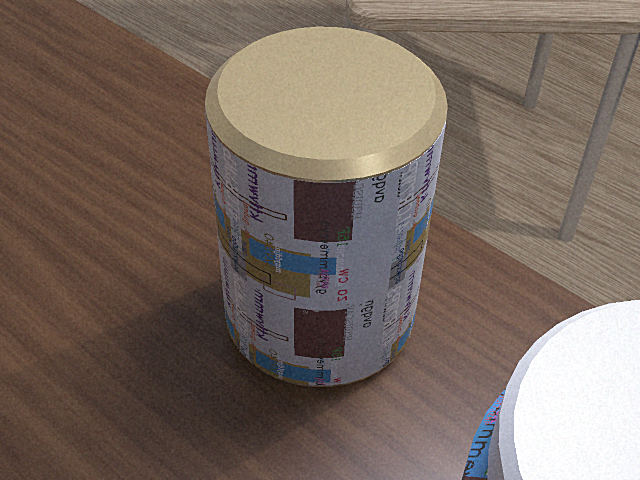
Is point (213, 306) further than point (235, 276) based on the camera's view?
Yes

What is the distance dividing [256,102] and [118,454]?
132mm

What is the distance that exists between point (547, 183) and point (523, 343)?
4.477 feet

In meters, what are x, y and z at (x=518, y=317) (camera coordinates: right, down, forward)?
(0.079, 0.031, 0.342)

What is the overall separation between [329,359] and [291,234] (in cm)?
6.3

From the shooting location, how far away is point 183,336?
0.332 meters

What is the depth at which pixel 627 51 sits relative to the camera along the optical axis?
1247 mm

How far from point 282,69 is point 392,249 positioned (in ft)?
0.215

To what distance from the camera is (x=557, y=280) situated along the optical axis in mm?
1475

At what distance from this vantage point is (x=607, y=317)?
0.487ft

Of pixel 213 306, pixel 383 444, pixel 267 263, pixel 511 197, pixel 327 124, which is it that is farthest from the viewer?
pixel 511 197

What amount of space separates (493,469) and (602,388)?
2.2 centimetres

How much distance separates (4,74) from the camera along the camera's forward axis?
44.5cm

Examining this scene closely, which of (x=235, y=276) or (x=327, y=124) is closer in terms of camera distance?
(x=327, y=124)

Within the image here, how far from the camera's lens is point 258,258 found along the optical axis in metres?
0.271

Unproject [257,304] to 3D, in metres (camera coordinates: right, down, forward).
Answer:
(-0.021, 0.022, 0.289)

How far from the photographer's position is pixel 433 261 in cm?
36.2

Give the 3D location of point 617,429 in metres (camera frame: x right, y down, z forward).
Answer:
(0.046, 0.029, 0.133)

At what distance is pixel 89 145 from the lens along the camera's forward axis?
0.408 m

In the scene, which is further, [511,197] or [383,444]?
[511,197]

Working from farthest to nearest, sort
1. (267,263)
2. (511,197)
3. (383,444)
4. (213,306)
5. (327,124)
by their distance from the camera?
1. (511,197)
2. (213,306)
3. (383,444)
4. (267,263)
5. (327,124)

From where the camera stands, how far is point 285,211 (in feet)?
0.821

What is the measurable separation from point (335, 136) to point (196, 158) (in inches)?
6.68
